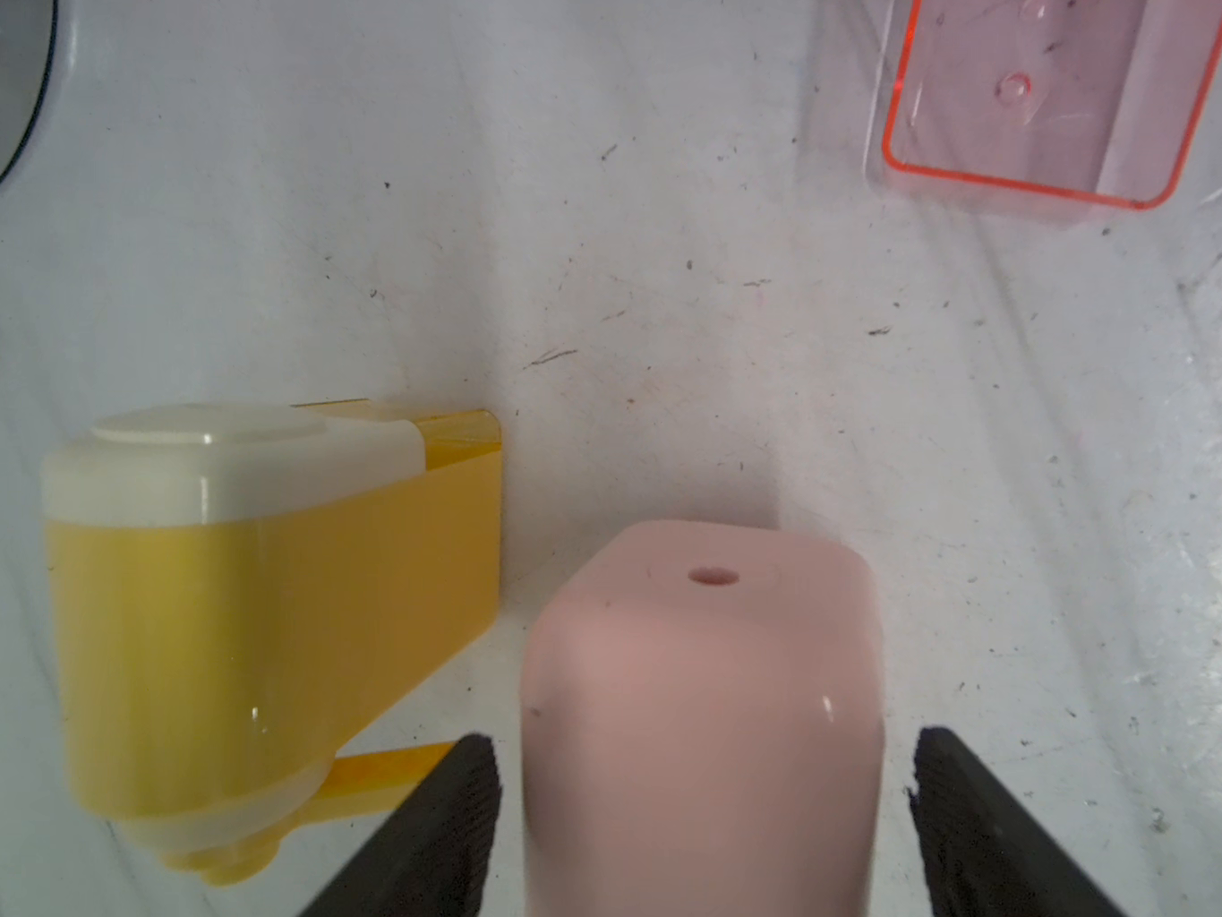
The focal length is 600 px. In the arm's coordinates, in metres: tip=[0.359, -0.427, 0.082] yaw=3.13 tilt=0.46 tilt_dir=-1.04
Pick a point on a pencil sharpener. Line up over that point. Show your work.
Pencil sharpener: at (699, 647)
Spot straight below the gripper: (670, 752)
Offset right in the image ~ 0.009 m
Offset up in the image ~ 0.024 m
Image right, in the arm's axes = (cos(yaw), sin(yaw)) = (cos(3.13), sin(3.13)) = (-1.000, 0.012)
Image up, in the arm's axes = (-sin(yaw), cos(yaw)) = (-0.012, -1.000)
Move = offset right * image right + offset up * image up = 0.009 * (-1.000, 0.012) + 0.024 * (-0.012, -1.000) = (-0.009, -0.024) m
Target = tip + move = (0.359, -0.427) + (-0.009, -0.024) = (0.350, -0.451) m
Distance to move = sqrt((-0.009)**2 + (-0.024)**2) = 0.026 m
Lined up before the move (within 0.02 m)? 0.026 >= 0.02, so no
